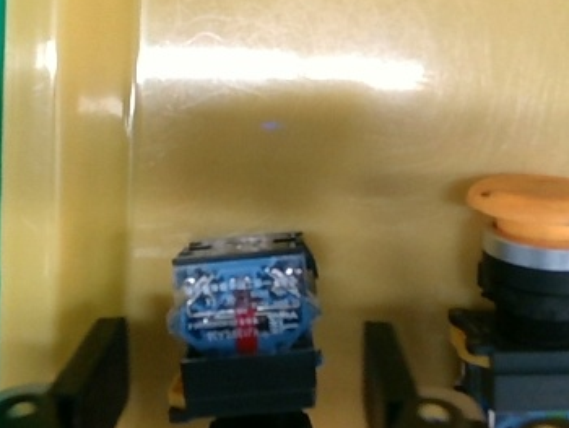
the yellow-capped button at column 241, row 357 camera distance	14.7 cm
